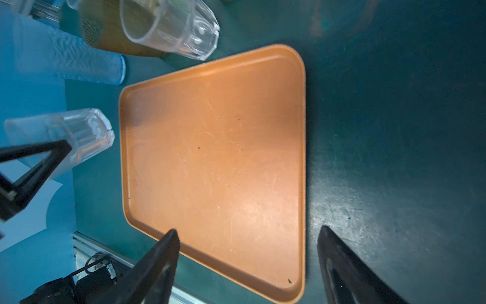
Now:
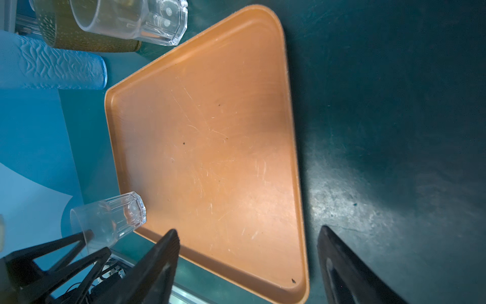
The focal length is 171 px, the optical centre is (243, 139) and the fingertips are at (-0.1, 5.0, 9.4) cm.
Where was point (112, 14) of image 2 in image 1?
[161, 32]
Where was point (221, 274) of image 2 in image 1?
[220, 271]
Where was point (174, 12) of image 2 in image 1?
[207, 33]
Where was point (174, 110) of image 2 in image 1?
[193, 116]
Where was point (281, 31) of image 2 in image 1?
[304, 71]
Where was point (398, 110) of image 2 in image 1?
[389, 147]
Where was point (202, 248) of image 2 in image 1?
[204, 247]
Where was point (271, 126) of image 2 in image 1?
[284, 145]
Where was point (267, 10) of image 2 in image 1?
[293, 51]
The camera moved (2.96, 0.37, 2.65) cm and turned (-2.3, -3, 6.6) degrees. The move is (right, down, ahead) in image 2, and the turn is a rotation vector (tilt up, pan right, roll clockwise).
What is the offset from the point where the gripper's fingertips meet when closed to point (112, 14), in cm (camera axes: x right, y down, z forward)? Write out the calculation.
Same point in image 1: (161, 32)
Lens distortion: small
With the camera's turn undone = (161, 32) rotated by (2.3, 3, -6.6) degrees = (158, 35)
Shift in x = 158 - 112 = 46 px
Pixels from centre = 158 - 243 = -85 px
Depth = (focal length * move right - pixels from centre * move ahead) / shift = (171 * 2.96 - (-85) * 2.65) / 46 = (506.16 - (-225.25)) / 46 = 731.41 / 46 = 15.9 cm
Right of the camera ~ -12.3 cm
Down from the camera ~ -10.9 cm
From the fingertips = (right, down, depth) - fingertips = (-12.3, -10.9, 15.9) - (-0.1, 5.0, 9.4) = (-12.2, -15.9, 6.5) cm
If I closed now, would that point be between the fingertips? no
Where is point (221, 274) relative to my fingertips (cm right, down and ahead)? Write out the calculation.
Same point in image 1: (220, 271)
Lens distortion: small
With the camera's turn undone = (220, 271) rotated by (2.3, 3, -6.6) degrees = (244, 261)
Shift in x = 244 - 221 = 23 px
Pixels from centre = 244 - 243 = 1 px
Depth = (focal length * move right - pixels from centre * move ahead) / shift = (171 * 2.96 - 1 * 2.65) / 23 = (506.16 - 2.65) / 23 = 503.51 / 23 = 21.9 cm
Right of the camera ~ -2.9 cm
Down from the camera ~ 16.2 cm
From the fingertips = (right, down, depth) - fingertips = (-2.9, 16.2, 21.9) - (-0.1, 5.0, 9.4) = (-2.8, 11.2, 12.5) cm
If I closed now, would that point be between the fingertips? no
